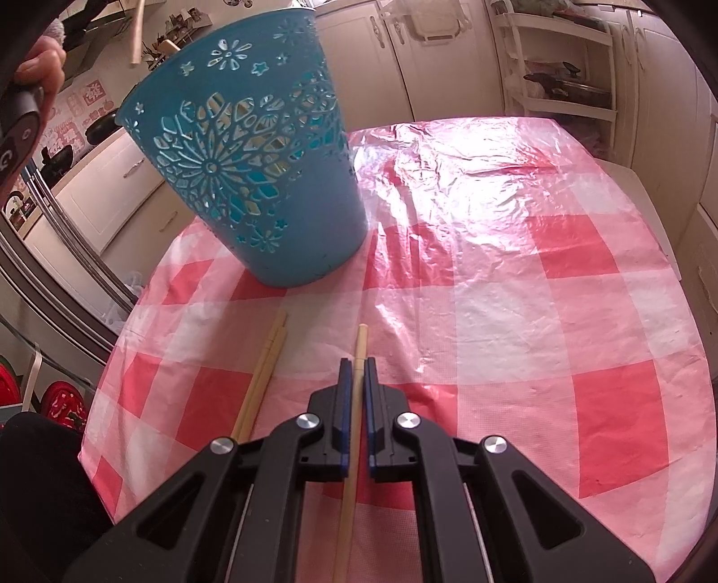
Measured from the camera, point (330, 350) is 14.5 centimetres away.
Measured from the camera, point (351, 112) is 92.3 centimetres away.
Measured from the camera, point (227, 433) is 12.9 centimetres away.
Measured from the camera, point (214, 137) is 9.3 centimetres away.
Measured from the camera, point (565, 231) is 13.9 centimetres away.
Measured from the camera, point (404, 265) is 16.5 centimetres away.
